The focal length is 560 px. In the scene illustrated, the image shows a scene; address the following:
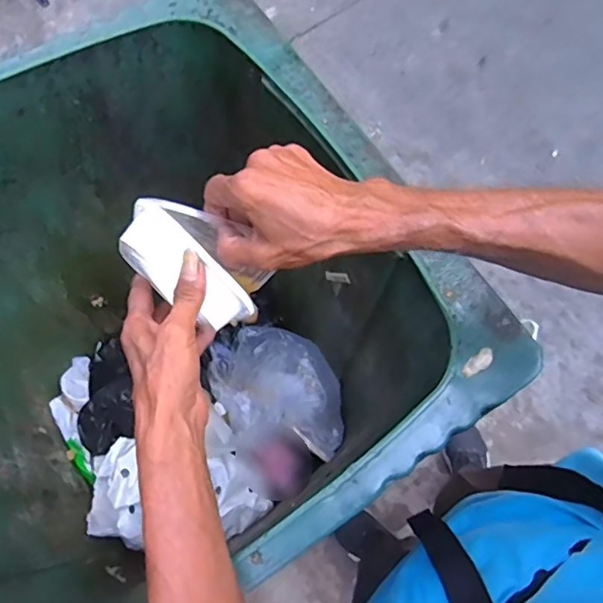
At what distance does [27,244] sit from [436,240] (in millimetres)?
663

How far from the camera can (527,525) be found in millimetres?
506

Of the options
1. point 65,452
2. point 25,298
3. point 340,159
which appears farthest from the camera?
point 65,452

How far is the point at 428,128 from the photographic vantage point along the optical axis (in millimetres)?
1898

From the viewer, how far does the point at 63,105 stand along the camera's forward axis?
25.87 inches

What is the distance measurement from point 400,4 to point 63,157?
1.591 meters

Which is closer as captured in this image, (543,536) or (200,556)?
(200,556)

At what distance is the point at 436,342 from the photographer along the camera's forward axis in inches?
20.93

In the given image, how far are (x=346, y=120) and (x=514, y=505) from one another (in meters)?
0.426

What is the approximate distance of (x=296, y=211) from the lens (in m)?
0.376

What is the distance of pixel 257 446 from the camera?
3.354 feet

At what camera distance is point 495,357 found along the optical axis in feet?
1.666

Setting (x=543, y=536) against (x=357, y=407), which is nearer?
(x=543, y=536)

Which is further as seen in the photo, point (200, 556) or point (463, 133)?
point (463, 133)

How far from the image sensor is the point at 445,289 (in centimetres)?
52.5

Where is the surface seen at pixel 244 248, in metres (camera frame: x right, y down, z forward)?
(-0.041, -0.038, 0.403)

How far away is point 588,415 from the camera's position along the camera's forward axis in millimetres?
1456

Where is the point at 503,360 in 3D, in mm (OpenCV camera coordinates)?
(183, 53, 508)

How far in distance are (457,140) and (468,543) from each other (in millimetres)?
1517

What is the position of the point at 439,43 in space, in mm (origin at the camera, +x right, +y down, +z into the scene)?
(465, -867, 1879)

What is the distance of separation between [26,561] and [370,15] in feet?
6.162

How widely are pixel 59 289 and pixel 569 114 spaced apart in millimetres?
1650

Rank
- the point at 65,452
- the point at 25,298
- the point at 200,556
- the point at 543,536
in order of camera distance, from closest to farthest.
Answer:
1. the point at 200,556
2. the point at 543,536
3. the point at 25,298
4. the point at 65,452
